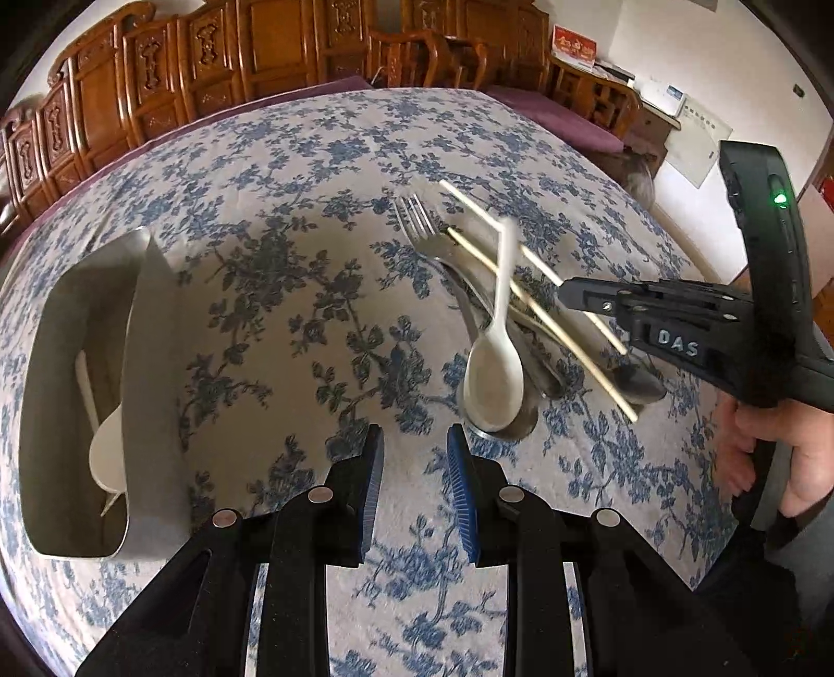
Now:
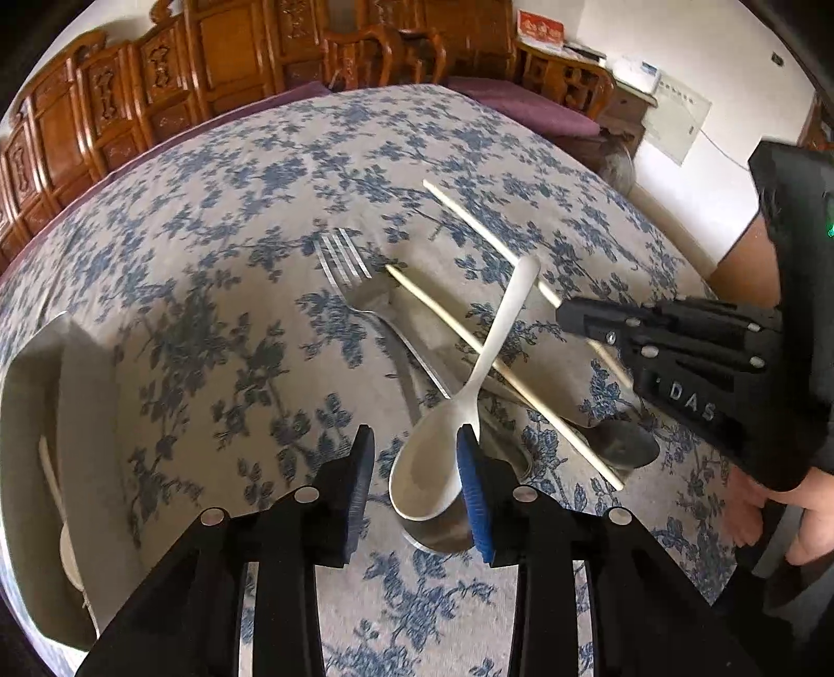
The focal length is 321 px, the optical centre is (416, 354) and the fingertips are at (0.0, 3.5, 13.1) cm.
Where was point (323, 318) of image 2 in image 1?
[395, 260]
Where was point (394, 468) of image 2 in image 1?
[457, 376]
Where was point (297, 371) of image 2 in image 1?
[373, 297]
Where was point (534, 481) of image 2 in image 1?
[566, 403]
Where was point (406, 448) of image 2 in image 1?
[466, 364]
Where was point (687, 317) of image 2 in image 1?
[670, 291]
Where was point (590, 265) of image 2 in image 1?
[609, 252]
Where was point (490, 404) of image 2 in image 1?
[531, 338]
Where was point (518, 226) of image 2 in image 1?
[551, 215]
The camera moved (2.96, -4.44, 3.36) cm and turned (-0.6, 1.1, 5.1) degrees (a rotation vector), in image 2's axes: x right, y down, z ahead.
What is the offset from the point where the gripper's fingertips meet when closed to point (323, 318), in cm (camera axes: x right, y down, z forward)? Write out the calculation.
In image 1: (395, 260)
Lens distortion: small
Without the rotation = (395, 260) rotated by (0.6, -1.1, -5.1) degrees = (380, 259)
Shift in y = 259 - 318 = -59 px
Pixels from centre = 259 - 354 = -95 px
Depth = (focal length × move down - pixels from centre × move ahead) / shift = (321 × (-4.44) - (-95) × 3.36) / (-59) = (-1425.24 - (-319.2)) / (-59) = -1106.04 / (-59) = 18.7 cm
Right of the camera ≈ -5.6 cm
Down from the camera ≈ -2.2 cm
From the fingertips = (right, down, depth) - fingertips = (-5.6, -2.2, 18.7) - (0.0, 3.5, 13.1) = (-5.6, -5.7, 5.6) cm
Between the fingers? no
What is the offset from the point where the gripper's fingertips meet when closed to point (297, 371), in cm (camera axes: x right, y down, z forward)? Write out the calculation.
In image 1: (373, 297)
Lens distortion: small
Without the rotation = (373, 297) rotated by (0.6, -1.1, -5.1) degrees = (362, 298)
Shift in y = 298 - 371 = -73 px
Pixels from centre = 298 - 354 = -56 px
Depth = (focal length × move down - pixels from centre × move ahead) / shift = (321 × (-4.44) - (-56) × 3.36) / (-73) = (-1425.24 - (-188.16)) / (-73) = -1237.08 / (-73) = 16.9 cm
Right of the camera ≈ -6.6 cm
Down from the camera ≈ 0.9 cm
From the fingertips = (right, down, depth) - fingertips = (-6.6, 0.9, 16.9) - (0.0, 3.5, 13.1) = (-6.6, -2.6, 3.8) cm
Between the fingers? no
